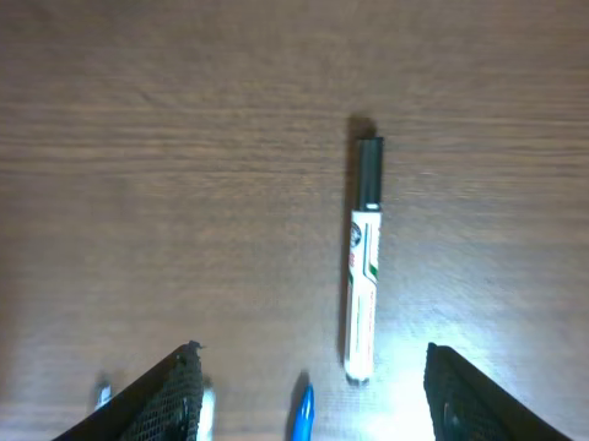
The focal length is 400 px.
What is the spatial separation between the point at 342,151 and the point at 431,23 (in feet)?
0.255

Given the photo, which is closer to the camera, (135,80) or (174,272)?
(135,80)

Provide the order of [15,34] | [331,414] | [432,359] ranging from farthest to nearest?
[331,414] → [15,34] → [432,359]

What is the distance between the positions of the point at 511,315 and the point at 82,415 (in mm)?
261

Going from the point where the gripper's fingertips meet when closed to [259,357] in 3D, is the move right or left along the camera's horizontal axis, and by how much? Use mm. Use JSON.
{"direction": "left", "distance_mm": 25}

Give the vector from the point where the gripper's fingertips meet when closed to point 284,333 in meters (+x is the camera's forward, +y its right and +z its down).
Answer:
(0.136, -0.011, 0.031)

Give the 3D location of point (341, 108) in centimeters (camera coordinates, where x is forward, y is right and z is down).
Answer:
(20.5, 2.5, -5.8)

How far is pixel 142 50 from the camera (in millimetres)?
201

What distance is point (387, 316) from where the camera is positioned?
0.750 feet

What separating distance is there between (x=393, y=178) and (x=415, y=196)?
1.6 centimetres

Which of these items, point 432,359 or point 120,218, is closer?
point 432,359

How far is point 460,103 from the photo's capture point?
8.03 inches

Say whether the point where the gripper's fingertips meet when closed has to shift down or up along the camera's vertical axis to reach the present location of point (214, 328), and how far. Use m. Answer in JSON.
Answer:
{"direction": "down", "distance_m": 0.028}

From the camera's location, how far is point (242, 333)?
231mm

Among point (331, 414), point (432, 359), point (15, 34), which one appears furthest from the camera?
point (331, 414)

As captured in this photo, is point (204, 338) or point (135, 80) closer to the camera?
point (135, 80)

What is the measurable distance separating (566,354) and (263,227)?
20.0 cm

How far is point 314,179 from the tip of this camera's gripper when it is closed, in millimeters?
131

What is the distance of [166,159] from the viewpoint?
0.211m

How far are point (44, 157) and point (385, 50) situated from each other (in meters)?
0.184

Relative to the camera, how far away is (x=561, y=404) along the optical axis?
0.789ft

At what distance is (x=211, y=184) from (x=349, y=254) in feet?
0.274

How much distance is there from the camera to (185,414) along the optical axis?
0.278 ft

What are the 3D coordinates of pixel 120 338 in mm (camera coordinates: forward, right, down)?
(232, -99, 67)

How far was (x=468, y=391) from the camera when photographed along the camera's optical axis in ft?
0.226

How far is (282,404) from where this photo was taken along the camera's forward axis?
0.240m

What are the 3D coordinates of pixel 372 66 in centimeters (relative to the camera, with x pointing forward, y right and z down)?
(20.1, 4.0, -7.9)
